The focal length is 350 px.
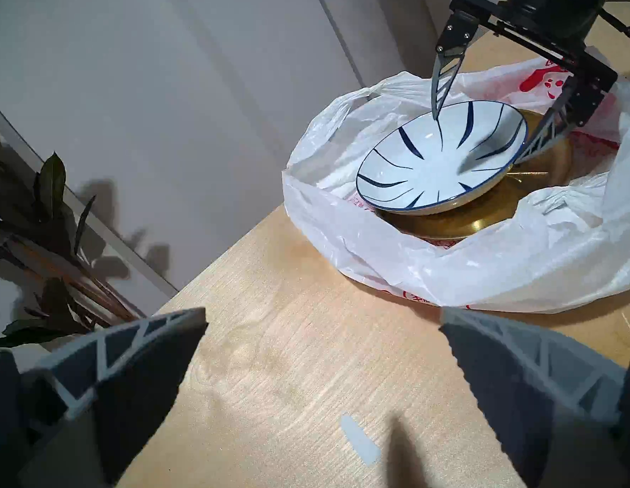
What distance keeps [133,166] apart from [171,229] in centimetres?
33.0

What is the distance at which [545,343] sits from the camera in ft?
0.258

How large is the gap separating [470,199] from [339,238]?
0.424ft

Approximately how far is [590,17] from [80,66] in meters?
1.566

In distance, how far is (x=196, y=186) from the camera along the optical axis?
157.7cm

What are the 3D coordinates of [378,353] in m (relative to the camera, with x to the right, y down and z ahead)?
(0.055, 0.095, 0.298)

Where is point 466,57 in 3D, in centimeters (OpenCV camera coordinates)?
(29.7, -36.3, 61.3)

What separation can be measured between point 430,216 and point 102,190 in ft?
4.803

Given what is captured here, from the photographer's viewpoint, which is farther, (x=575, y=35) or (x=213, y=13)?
(x=213, y=13)

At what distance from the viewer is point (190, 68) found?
1376mm

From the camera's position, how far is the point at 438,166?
1.333 feet

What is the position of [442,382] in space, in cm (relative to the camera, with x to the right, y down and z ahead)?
(9.5, 10.5, 25.3)

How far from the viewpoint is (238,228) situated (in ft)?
5.735

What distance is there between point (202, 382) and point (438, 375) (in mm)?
252

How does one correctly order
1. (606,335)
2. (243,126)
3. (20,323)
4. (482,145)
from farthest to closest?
1. (243,126)
2. (20,323)
3. (482,145)
4. (606,335)

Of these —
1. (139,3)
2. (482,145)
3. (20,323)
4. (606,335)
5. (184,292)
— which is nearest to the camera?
(606,335)

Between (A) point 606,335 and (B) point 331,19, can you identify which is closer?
(A) point 606,335

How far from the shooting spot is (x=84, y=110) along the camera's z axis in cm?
124.5

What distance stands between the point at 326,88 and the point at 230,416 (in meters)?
1.585

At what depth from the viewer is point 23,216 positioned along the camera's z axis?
1.023 m

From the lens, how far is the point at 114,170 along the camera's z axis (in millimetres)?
1384

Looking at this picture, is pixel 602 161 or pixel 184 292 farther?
pixel 184 292

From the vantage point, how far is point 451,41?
267 millimetres
